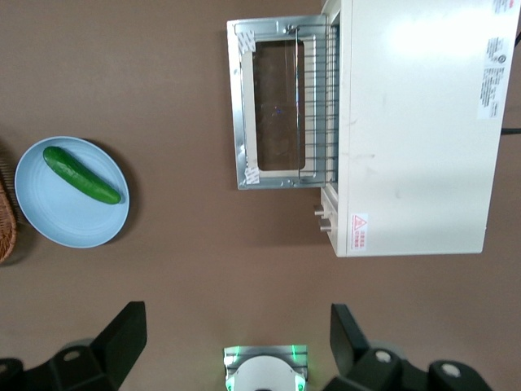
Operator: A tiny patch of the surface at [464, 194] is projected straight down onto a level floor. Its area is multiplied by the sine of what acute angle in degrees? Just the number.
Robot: 89
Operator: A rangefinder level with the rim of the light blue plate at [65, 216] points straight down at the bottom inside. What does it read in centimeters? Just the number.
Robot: 2
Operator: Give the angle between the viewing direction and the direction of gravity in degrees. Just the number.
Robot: 15
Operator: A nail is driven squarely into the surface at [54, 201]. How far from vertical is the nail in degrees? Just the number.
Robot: 1
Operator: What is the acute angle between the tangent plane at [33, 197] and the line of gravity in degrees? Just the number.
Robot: 61
